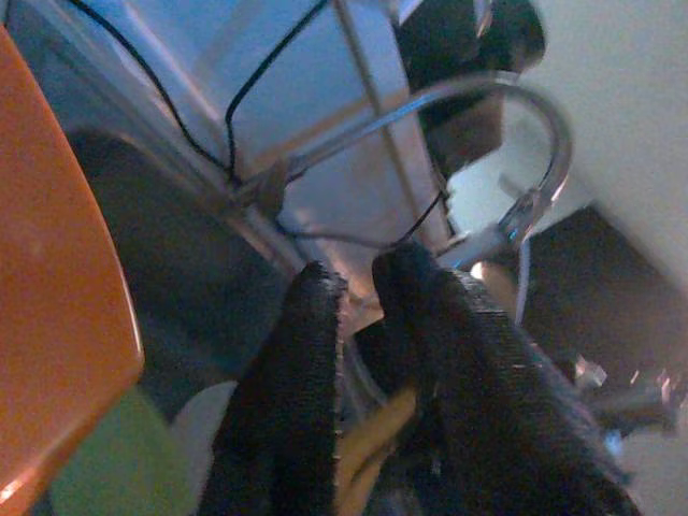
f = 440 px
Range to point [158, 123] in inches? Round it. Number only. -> 15
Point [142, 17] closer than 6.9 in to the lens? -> Nope.
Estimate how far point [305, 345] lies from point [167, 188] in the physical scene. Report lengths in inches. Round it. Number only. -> 15
